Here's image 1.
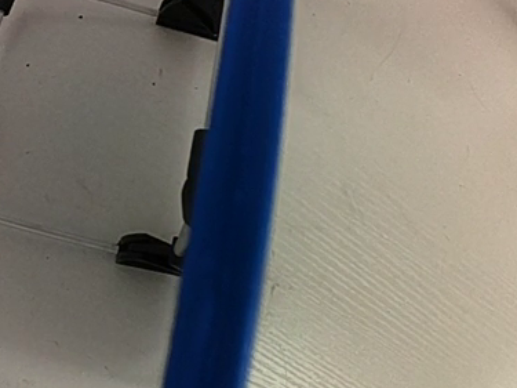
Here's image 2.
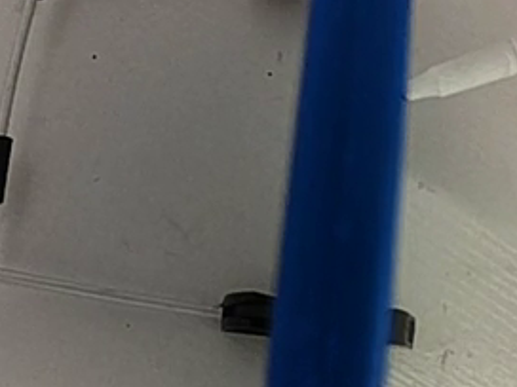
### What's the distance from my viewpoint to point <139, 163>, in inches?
10.4 inches

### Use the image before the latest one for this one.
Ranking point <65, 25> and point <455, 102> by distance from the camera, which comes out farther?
point <455, 102>

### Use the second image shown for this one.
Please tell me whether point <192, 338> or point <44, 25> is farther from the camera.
point <44, 25>

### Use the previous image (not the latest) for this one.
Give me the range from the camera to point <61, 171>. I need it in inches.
9.5 inches

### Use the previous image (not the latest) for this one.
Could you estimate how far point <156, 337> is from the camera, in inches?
9.3 inches

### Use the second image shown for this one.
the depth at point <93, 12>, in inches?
11.3 inches

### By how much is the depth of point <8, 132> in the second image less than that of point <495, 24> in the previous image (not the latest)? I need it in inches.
7.1 inches

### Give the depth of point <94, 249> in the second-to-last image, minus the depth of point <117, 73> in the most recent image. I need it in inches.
-1.6 inches

